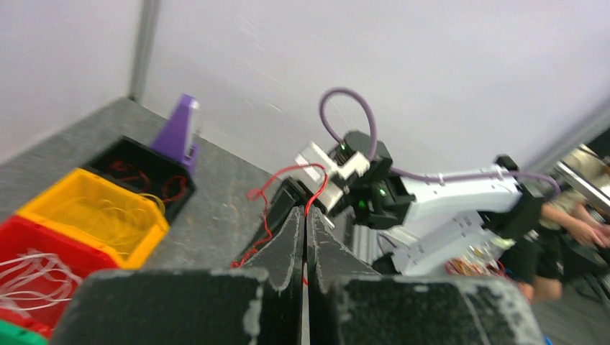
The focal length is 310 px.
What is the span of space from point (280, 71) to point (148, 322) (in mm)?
794

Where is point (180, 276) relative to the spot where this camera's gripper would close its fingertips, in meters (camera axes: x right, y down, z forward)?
(-0.012, -0.008, -0.115)

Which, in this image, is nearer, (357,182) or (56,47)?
(357,182)

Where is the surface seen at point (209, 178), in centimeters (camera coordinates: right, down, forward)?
(-25.0, 1.5, 77.3)

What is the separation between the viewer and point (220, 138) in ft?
3.016

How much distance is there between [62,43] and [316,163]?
1.851ft

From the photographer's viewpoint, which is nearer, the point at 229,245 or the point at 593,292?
the point at 229,245

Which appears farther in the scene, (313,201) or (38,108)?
(38,108)

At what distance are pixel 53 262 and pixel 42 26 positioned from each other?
0.382 metres

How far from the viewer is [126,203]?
21.85 inches

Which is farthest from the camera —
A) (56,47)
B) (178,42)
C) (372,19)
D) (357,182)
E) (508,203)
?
(178,42)

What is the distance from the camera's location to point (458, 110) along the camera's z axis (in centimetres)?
75.8

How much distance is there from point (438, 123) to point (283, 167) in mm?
442

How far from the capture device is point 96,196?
0.557 metres

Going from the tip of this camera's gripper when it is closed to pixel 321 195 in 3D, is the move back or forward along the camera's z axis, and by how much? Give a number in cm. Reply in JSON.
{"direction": "forward", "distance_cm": 18.8}

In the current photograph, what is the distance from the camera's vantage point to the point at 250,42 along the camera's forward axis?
0.747 metres

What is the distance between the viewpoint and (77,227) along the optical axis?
21.19 inches

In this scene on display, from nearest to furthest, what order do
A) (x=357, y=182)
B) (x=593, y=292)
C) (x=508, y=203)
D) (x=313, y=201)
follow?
(x=313, y=201) → (x=357, y=182) → (x=508, y=203) → (x=593, y=292)

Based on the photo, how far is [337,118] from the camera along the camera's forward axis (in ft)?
2.693

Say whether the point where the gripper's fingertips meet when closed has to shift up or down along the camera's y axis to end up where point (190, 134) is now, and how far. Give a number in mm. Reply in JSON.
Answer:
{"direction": "up", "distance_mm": 99}

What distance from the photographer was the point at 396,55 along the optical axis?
709 millimetres

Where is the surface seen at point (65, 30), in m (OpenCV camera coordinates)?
(-0.440, -0.256, 0.551)

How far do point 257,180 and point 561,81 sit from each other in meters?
0.758

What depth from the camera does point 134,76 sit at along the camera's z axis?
82.9cm

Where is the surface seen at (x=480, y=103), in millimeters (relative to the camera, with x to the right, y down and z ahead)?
(411, -165, 739)

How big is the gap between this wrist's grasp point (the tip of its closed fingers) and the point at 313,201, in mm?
197

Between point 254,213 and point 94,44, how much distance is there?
0.498 meters
